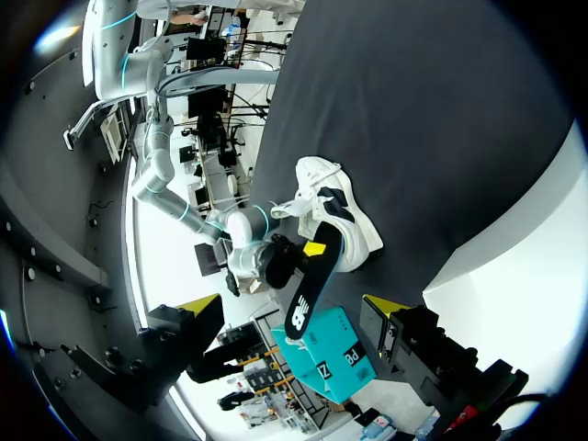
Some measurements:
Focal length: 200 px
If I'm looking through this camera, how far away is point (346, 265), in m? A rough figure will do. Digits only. 0.35
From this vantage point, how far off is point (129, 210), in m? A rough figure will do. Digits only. 2.84
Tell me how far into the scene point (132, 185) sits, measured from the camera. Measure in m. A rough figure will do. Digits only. 0.53
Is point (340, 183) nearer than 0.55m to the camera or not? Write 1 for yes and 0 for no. 1
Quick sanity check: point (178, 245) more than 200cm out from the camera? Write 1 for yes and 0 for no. 1
